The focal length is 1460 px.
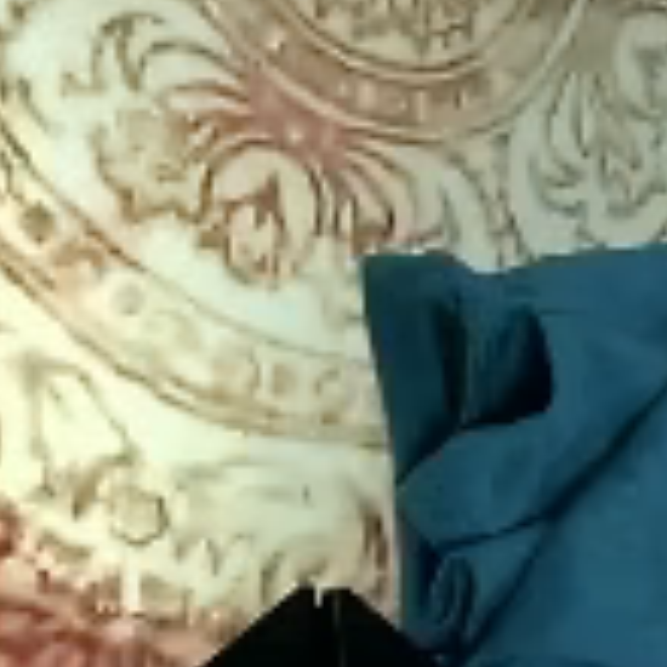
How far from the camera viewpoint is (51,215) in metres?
0.48

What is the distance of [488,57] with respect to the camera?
566mm

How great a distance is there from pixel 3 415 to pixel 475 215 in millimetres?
200

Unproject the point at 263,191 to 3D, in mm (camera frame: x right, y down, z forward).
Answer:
(-25, -50, 517)

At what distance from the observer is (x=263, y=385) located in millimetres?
512

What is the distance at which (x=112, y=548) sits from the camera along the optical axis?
482mm

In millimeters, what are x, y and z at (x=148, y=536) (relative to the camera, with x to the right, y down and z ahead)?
(-62, 69, 489)

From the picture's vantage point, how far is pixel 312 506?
521 millimetres

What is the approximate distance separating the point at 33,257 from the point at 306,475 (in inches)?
4.92

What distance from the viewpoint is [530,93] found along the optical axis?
1.887 ft

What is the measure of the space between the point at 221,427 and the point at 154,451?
26mm

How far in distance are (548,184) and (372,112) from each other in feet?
0.27

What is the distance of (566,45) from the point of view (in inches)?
23.02

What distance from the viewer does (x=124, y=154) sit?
0.49m

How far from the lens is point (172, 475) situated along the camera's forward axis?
1.620 ft

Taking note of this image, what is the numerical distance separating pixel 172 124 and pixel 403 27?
103 mm

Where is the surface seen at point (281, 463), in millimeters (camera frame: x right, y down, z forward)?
(-18, 46, 515)

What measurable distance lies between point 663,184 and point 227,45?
0.659ft
